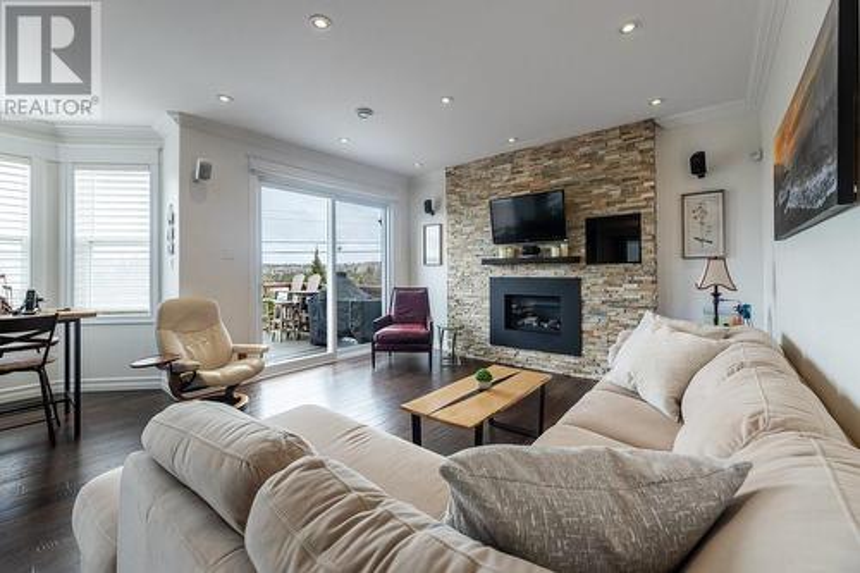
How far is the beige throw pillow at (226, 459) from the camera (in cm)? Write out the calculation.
Opposite edges: (148, 421), (250, 510)
True span ≈ 27.8 cm
Apparent span = √((250 − 148)² + (510 − 421)²) = 135 px
Focal length ≈ 380 px
Depth = focal length × true span / apparent span = 380 × 27.8 / 135 = 78.3 cm
